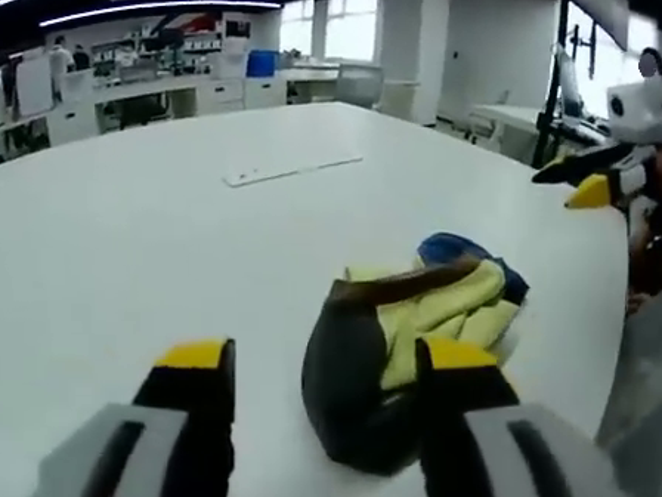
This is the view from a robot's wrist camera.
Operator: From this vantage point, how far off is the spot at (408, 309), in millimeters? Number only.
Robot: 231
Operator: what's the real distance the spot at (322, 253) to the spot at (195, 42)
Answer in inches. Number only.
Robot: 247.1
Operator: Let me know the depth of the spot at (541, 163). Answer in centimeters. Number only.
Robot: 89.6
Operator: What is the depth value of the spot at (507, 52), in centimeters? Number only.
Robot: 369.0
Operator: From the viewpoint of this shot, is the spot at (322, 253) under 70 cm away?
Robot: Yes
